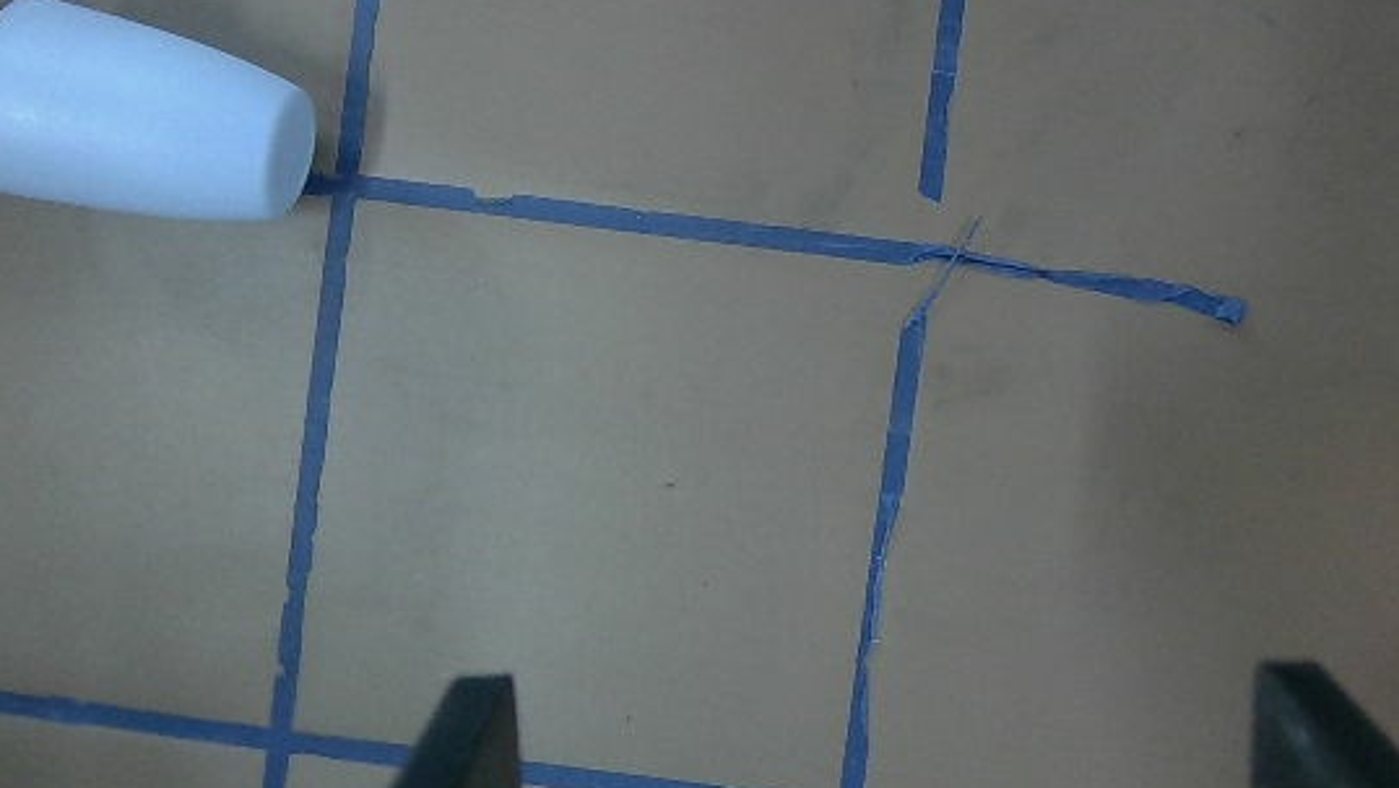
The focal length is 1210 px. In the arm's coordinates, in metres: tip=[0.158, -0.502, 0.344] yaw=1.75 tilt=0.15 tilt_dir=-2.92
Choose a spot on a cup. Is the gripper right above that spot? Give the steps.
Cup: pixel (92, 107)
Where the gripper would land: (832, 433)
Offset right in the picture ≈ -0.268 m
Offset up in the picture ≈ 0.131 m
Picture right, in the arm's axes = (cos(yaw), sin(yaw)) = (cos(1.75), sin(1.75)) = (-0.178, 0.984)
Picture up, in the arm's axes = (-sin(yaw), cos(yaw)) = (-0.984, -0.178)
Move = offset right × picture right + offset up × picture up = -0.268 × (-0.178, 0.984) + 0.131 × (-0.984, -0.178) = (-0.081, -0.287) m
New position = tip + move = (0.158, -0.502) + (-0.081, -0.287) = (0.077, -0.789) m
Distance to move = √((-0.081)² + (-0.287)²) = 0.298 m
Lined up (within 0.02 m)? 0.298 ≥ 0.02, so no
